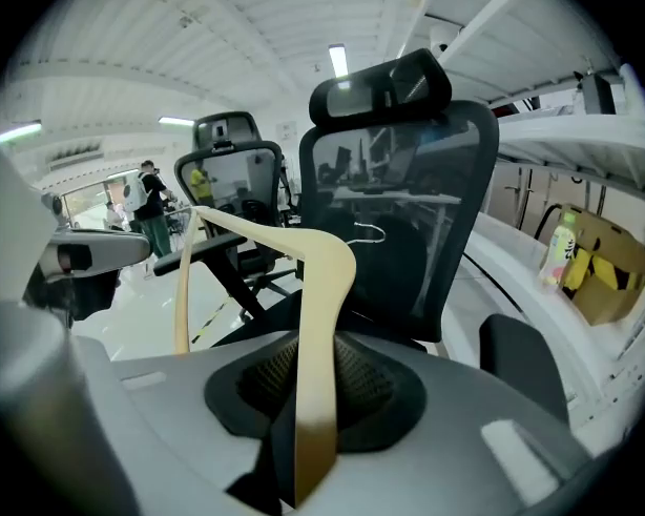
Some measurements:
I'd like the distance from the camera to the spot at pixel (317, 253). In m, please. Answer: 0.136
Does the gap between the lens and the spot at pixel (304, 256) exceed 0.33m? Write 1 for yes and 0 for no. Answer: 0
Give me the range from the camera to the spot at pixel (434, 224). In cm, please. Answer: 26.0
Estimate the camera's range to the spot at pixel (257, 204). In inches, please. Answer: 30.0
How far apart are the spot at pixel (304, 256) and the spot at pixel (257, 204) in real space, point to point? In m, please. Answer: 0.754
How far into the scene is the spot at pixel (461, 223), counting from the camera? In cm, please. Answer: 22.5
